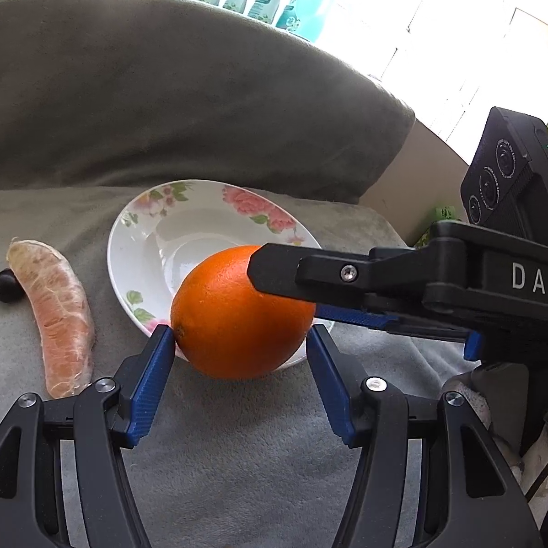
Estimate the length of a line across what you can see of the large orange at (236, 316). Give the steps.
Actual size ~ 5.7 cm
Edge pixels: (192, 269), (281, 365)
Apparent size = sqrt((281 - 192)**2 + (365 - 269)**2) = 131 px
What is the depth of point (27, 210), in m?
0.193
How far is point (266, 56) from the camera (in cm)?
23.2
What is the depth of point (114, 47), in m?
0.176
